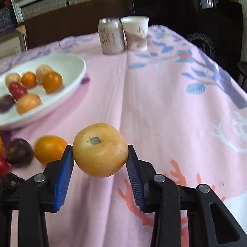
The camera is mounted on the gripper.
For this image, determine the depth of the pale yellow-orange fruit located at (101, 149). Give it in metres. 0.103 metres
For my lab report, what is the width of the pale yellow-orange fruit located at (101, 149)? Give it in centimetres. 3.9 centimetres
